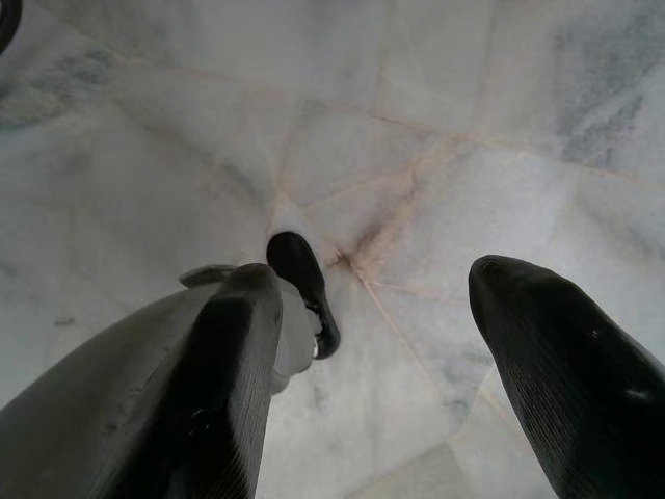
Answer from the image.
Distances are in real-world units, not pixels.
**Question:** Next, the distance between pixel (367, 198) and pixel (242, 216). Round it.
**Answer:** 20 cm

**Question:** Next, the distance between pixel (344, 211) and pixel (447, 211). Round it.
**Answer:** 15 cm

**Question:** Next, the distance between pixel (512, 94) and pixel (619, 127). Round it.
**Answer:** 16 cm

**Question:** In this image, is pixel (344, 211) over 90 cm away from the camera?
**Answer:** no

